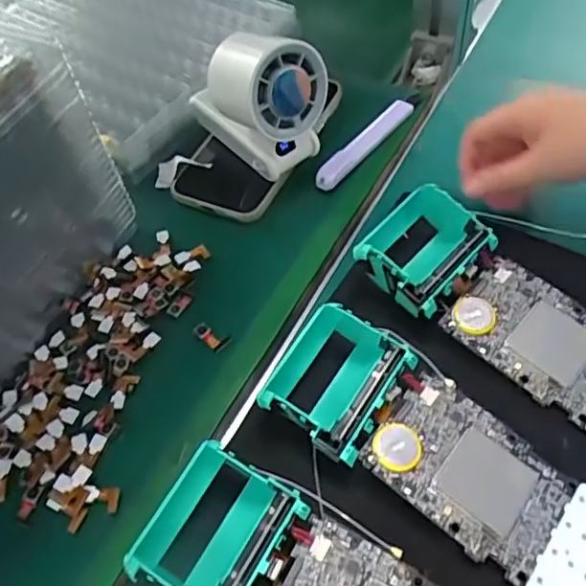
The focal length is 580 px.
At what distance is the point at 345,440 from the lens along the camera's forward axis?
29.7 centimetres

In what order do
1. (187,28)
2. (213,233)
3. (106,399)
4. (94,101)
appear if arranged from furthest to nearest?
1. (187,28)
2. (94,101)
3. (213,233)
4. (106,399)

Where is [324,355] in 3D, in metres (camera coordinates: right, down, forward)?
(0.019, 0.037, 0.347)

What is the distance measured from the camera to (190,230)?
0.415 metres

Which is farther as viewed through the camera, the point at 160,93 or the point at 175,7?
the point at 175,7

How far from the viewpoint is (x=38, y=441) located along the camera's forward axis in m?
0.326

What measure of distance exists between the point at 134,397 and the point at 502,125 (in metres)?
0.284

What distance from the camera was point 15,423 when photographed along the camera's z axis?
13.14 inches

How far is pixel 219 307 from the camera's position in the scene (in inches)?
14.68

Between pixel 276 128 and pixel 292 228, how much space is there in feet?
0.223

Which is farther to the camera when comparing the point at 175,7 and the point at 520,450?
the point at 175,7

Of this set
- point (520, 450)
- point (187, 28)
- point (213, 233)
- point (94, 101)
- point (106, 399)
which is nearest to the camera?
point (520, 450)

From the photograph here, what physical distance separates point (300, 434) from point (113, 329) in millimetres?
138

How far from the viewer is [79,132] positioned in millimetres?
353

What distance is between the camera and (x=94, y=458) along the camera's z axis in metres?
0.318

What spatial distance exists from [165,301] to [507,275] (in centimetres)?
21.7

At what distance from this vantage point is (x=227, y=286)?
383mm

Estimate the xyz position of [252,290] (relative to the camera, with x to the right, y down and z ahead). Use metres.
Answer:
(-0.026, -0.002, 0.376)

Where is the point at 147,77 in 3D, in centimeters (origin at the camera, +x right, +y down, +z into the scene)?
(-12.0, -17.9, 48.2)

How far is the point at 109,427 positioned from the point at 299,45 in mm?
254

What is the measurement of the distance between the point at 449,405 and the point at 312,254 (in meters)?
0.134

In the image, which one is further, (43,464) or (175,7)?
(175,7)

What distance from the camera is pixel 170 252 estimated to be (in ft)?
1.310
